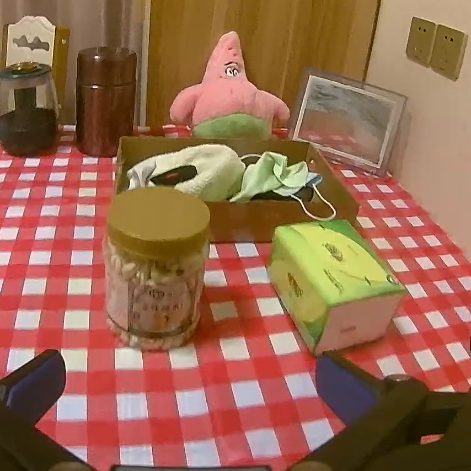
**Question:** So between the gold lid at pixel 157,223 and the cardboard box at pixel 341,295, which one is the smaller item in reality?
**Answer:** The gold lid.

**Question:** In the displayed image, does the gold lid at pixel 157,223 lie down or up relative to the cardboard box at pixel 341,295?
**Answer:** Up.

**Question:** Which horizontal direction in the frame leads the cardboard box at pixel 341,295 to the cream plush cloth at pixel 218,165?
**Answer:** Left.

